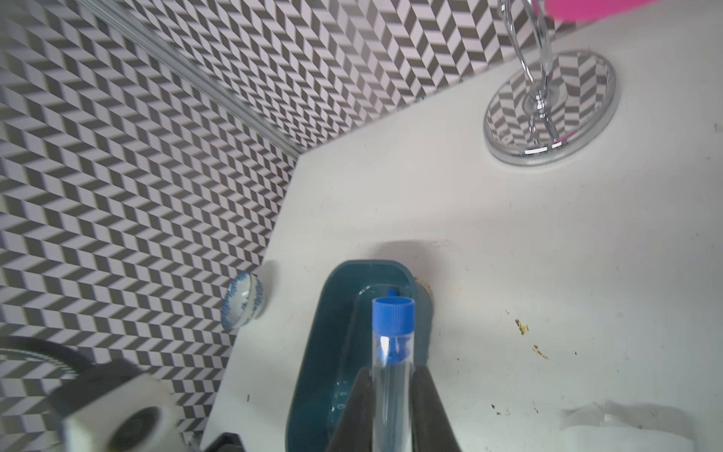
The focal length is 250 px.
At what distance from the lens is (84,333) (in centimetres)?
45.0

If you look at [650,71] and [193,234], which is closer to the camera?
[650,71]

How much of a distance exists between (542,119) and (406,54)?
26.2 cm

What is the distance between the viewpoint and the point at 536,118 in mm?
302

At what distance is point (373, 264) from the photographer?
0.317 m

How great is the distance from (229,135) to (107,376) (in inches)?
25.76

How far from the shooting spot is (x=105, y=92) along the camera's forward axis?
0.483 m

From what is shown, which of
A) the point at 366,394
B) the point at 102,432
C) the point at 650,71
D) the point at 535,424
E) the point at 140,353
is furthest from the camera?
the point at 140,353

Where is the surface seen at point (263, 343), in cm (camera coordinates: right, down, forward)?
(-23.3, 20.7, 51.7)

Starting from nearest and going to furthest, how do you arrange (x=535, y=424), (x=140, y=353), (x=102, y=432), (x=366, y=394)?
(x=366, y=394) < (x=102, y=432) < (x=535, y=424) < (x=140, y=353)

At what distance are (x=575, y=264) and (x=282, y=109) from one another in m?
0.649

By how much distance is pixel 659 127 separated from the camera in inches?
9.60

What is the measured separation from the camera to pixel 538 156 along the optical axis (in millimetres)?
291

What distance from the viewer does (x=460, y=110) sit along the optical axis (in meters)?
0.415

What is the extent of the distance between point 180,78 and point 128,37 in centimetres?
9.2

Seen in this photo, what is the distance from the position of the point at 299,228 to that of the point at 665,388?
58.4 cm

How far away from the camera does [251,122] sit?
0.670m

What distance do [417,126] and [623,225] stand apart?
330mm

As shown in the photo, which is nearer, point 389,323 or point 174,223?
point 389,323

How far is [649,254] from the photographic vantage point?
0.216 meters

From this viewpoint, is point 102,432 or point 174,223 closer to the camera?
point 102,432

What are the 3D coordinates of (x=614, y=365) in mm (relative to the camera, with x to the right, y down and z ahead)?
(193, 99, 205)

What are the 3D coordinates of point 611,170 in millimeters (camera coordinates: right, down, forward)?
(237, -63, 255)
